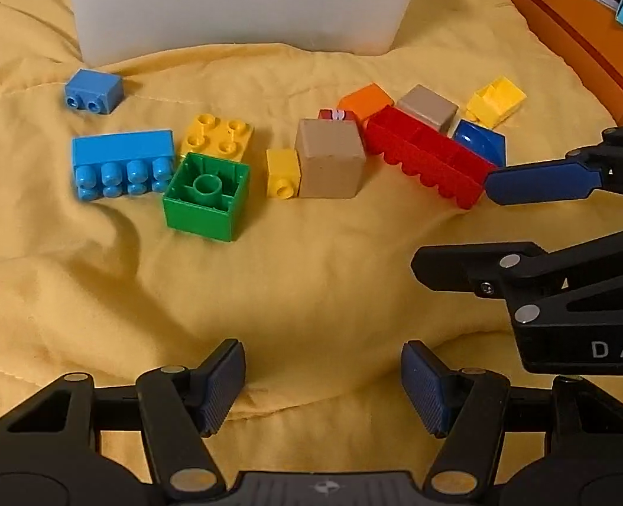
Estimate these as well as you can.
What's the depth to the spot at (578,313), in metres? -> 0.089 metres
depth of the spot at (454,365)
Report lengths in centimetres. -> 16.3 centimetres
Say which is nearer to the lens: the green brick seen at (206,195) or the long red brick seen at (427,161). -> the green brick
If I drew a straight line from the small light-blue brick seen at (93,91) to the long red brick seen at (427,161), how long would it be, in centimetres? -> 17.9 centimetres
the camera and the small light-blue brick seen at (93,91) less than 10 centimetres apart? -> no
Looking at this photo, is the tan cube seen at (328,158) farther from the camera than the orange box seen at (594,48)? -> no
